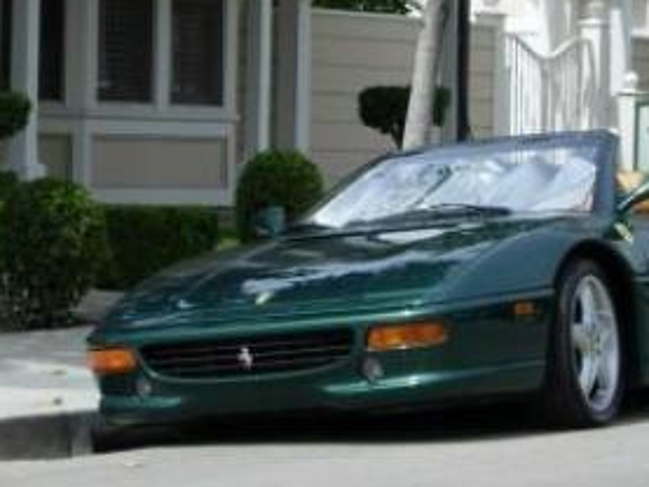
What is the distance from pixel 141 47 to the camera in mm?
21021

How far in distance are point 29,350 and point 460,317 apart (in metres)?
3.96

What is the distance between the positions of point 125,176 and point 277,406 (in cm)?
1012

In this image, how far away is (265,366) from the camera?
10.8 metres

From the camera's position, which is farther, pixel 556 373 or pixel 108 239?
pixel 108 239

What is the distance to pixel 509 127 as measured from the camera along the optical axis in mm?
27222

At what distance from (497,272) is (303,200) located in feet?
23.0

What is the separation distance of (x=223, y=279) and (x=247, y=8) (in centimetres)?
1074

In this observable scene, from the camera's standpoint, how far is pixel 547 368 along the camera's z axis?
35.8 ft

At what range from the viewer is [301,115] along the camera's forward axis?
23.5 meters

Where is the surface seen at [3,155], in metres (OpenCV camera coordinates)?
(-2.22, -0.61, 18.96)

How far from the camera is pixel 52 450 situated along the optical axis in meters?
11.6

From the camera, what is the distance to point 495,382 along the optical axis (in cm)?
1076

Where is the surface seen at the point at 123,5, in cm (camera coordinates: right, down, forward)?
(-154, -181, 2093)

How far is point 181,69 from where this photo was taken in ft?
70.3

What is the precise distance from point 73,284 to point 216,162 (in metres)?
6.51

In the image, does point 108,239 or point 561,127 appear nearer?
point 108,239

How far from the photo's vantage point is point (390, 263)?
36.2ft

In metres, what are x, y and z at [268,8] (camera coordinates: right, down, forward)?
(-0.44, -1.86, 21.66)

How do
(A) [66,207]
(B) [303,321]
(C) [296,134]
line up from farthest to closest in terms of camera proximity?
(C) [296,134]
(A) [66,207]
(B) [303,321]

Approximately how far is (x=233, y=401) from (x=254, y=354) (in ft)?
0.68

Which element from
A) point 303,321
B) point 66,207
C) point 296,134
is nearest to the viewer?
point 303,321
